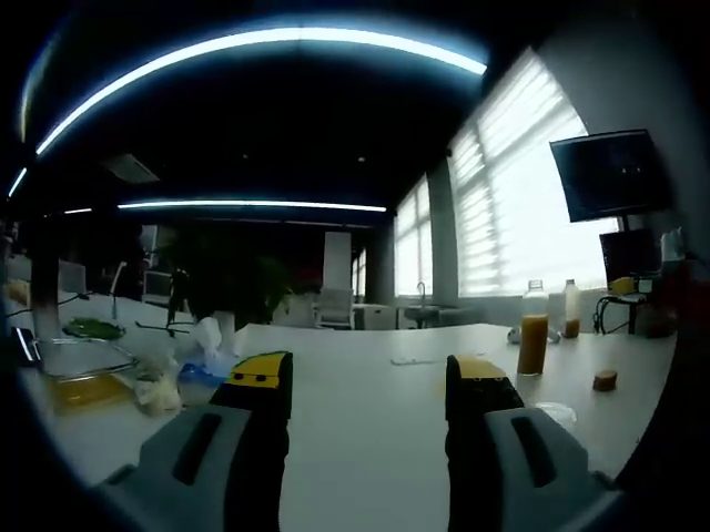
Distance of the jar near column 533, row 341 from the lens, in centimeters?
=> approx. 38.9 centimeters
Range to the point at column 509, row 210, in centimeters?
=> approx. 162.0 centimeters
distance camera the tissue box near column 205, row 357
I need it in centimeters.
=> approx. 27.1 centimeters
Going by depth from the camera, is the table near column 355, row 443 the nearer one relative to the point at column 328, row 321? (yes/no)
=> yes
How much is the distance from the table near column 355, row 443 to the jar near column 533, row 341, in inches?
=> approx. 16.3 inches
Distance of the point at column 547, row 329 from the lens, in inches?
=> approx. 14.9 inches
